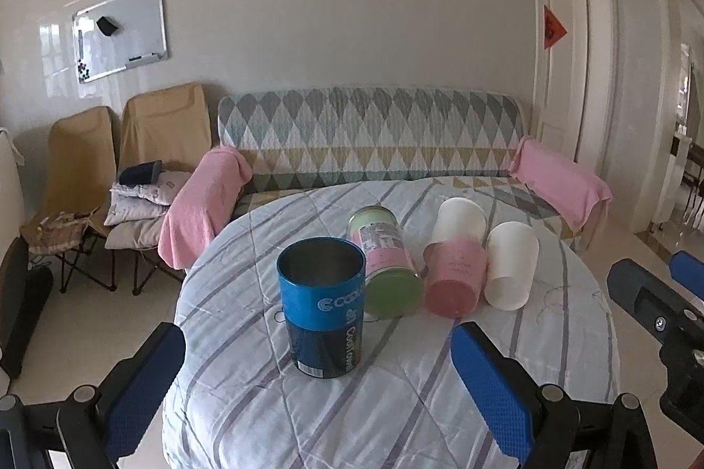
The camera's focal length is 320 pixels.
Prompt: Determine whether the blue tin cup at (321, 273) is narrower than 3 inches. Yes or no?
Response: yes

Prompt: Quick one: depth of the blue tin cup at (321, 273)? A rough figure will do.
Response: 11 inches

